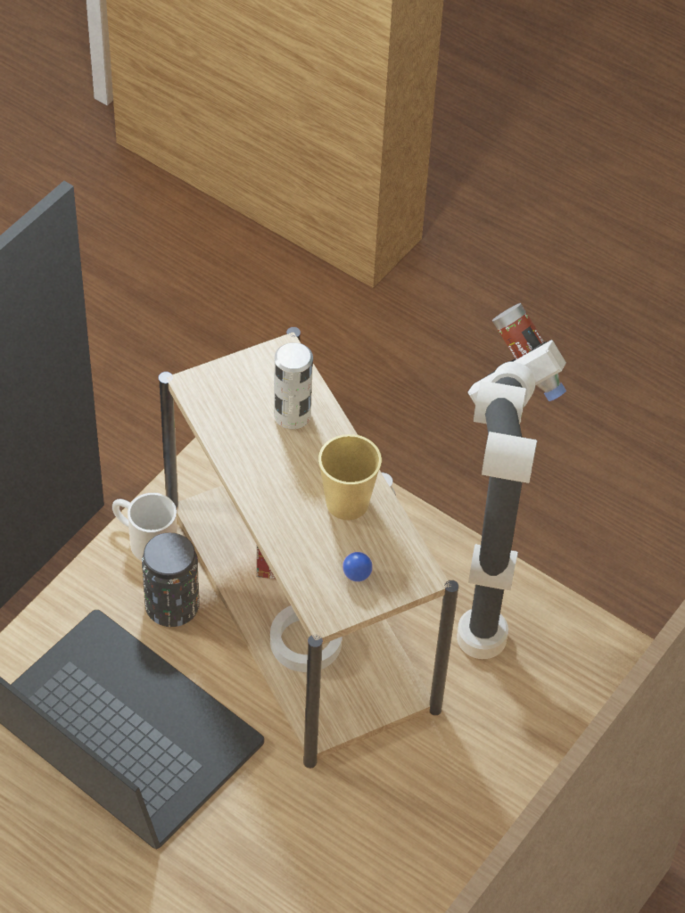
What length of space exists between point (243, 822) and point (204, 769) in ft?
0.315

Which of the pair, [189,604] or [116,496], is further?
[116,496]

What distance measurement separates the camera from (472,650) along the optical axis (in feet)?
10.321

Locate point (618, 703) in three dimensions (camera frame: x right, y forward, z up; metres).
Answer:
(0.324, 2.498, -0.290)

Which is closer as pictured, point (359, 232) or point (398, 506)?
point (398, 506)

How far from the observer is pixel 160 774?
3.015 m

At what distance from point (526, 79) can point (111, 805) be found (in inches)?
95.49

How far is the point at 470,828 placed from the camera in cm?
299.3

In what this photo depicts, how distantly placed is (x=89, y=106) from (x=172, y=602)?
191.5 cm

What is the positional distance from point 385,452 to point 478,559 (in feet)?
3.871

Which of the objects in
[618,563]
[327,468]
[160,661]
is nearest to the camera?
[327,468]

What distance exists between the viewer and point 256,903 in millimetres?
2913

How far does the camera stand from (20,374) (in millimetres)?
3542

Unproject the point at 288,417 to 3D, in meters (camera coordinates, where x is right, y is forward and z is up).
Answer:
(-0.075, 2.972, 0.054)

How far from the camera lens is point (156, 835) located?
9.578 ft

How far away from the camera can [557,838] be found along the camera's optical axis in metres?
2.573

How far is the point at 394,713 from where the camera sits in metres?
3.081

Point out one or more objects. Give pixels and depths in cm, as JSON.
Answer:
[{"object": "mug", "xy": [146, 519], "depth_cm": 326.8}, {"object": "ball", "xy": [358, 566], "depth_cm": 281.7}]
